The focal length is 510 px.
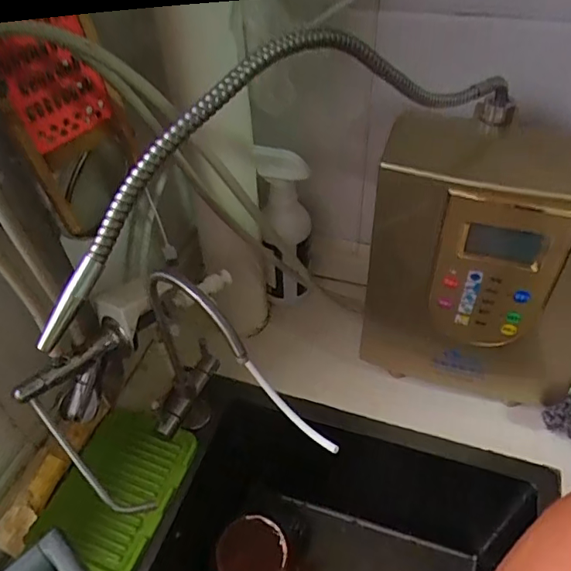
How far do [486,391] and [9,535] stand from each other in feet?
1.679

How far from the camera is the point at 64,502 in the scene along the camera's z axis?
52.3 cm

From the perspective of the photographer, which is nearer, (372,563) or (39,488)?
(39,488)

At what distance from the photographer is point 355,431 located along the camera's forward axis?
59.9cm

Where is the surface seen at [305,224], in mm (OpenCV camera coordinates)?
(25, -77, 652)

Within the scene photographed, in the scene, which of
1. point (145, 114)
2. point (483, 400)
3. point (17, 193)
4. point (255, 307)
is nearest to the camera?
point (17, 193)

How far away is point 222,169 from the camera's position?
449 mm

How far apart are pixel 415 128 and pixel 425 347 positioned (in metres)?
0.303

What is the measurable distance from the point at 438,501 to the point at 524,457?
4.88 inches

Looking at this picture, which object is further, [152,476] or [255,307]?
[255,307]

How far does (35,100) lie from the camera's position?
0.383 metres

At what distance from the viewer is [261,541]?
0.572 m

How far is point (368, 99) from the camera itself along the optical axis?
0.511 meters

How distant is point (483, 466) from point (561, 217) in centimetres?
29.7

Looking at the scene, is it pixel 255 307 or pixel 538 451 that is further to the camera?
pixel 255 307

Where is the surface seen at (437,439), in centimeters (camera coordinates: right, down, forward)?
(17.3, 17.6, 58.2)

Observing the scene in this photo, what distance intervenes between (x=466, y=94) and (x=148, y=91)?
0.255m

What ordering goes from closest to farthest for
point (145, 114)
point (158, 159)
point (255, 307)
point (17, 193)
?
point (158, 159) → point (17, 193) → point (145, 114) → point (255, 307)

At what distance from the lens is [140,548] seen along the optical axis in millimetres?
506

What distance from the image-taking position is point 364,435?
1.952 ft

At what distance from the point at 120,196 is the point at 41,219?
0.172 metres

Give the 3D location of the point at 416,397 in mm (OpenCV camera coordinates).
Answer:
(159, 136, 622)

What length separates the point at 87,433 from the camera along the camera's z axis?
20.01 inches
